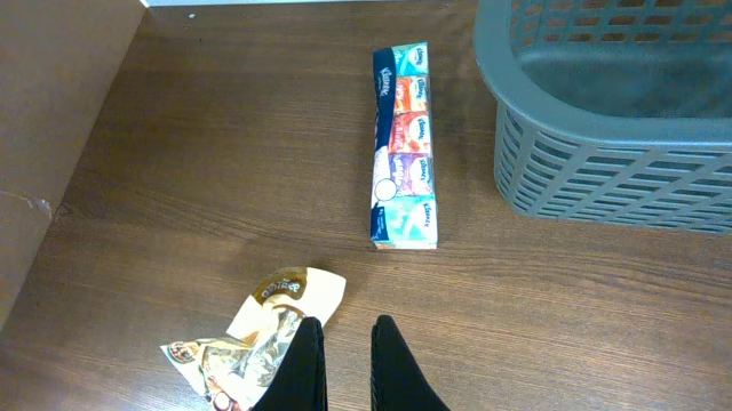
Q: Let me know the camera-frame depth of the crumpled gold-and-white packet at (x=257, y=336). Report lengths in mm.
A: 414 mm
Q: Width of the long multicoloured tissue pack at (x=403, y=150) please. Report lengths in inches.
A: 2.6 in
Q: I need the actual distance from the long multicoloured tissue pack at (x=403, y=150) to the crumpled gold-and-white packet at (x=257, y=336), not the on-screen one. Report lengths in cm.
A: 27.0 cm
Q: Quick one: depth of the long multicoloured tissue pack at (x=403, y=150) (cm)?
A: 44.2 cm
